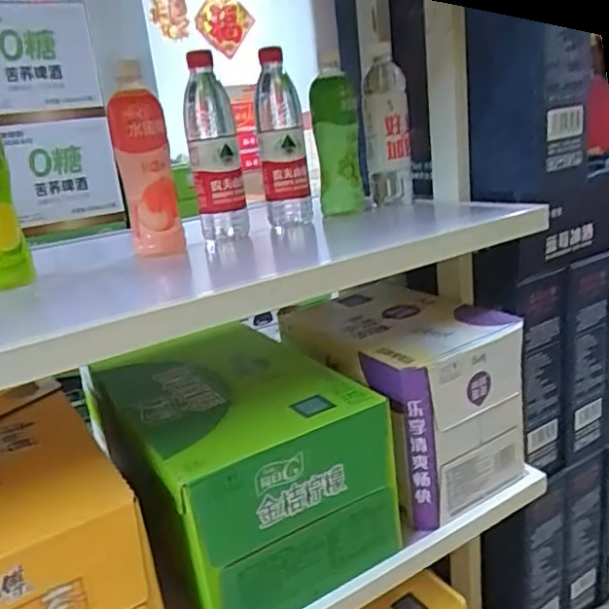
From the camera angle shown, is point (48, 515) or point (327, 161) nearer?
point (48, 515)

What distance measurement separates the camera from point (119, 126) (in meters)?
0.672

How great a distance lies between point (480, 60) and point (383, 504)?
611 mm

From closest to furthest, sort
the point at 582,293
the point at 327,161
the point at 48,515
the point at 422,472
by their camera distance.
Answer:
the point at 48,515 < the point at 422,472 < the point at 327,161 < the point at 582,293

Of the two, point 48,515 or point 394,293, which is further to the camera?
point 394,293

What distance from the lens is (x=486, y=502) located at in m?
0.786

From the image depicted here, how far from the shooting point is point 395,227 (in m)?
0.891

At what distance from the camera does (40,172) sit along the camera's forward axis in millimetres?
1298

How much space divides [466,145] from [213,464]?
588 mm

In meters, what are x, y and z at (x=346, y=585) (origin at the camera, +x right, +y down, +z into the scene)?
(0.048, 0.320, 0.673)

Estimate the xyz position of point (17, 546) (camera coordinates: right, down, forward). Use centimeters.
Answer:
(-23.3, 19.7, 48.1)

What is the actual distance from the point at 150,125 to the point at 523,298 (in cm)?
54.4

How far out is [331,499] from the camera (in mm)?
635

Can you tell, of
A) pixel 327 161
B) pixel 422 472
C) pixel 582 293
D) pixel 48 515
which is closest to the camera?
pixel 48 515

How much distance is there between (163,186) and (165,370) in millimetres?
252

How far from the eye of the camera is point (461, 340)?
2.402 feet

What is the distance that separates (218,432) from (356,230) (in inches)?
15.80

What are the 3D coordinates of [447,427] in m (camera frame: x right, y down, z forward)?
(0.173, 0.149, 0.712)

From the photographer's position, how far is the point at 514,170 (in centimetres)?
80.5

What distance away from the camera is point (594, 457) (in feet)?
3.319

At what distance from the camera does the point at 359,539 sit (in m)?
0.672

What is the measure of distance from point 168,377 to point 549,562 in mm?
715

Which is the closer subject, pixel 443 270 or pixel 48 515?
pixel 48 515
